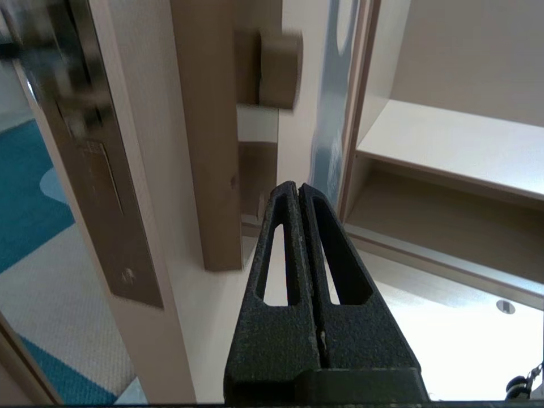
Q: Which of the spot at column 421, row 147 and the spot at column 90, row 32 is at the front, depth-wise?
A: The spot at column 90, row 32.
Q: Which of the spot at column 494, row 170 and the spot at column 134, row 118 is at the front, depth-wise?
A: The spot at column 134, row 118.
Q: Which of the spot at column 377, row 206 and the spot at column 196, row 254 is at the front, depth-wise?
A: The spot at column 196, row 254.
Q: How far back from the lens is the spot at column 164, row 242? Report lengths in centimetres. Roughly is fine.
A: About 15 centimetres.
